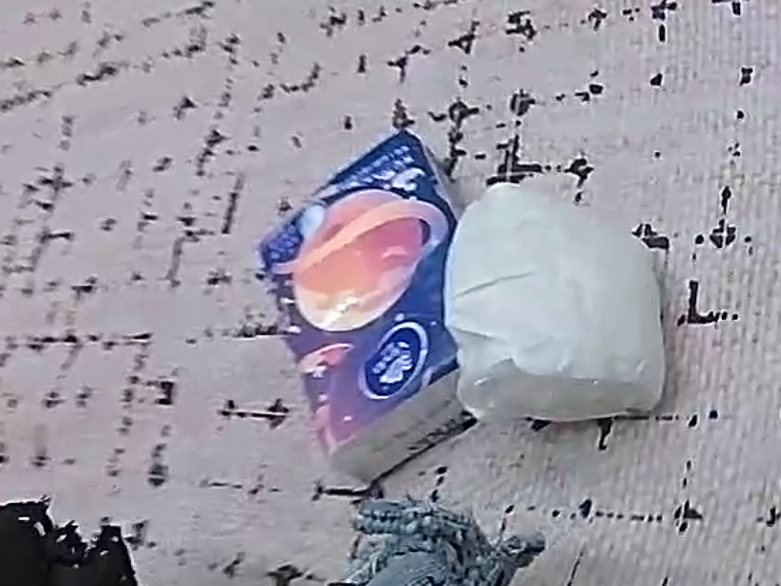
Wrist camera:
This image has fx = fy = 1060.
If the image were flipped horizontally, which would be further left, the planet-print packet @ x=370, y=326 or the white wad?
the white wad
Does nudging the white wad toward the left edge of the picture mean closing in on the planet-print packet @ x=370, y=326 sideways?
yes
